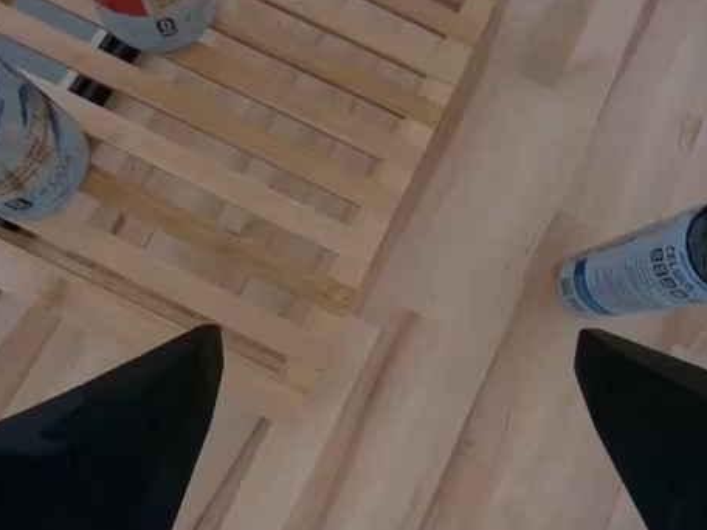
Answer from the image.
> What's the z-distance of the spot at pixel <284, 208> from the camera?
248 mm
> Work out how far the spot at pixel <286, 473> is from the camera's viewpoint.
382 mm
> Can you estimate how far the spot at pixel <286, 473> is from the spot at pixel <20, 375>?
214 mm
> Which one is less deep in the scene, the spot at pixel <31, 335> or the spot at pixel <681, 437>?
the spot at pixel <681, 437>
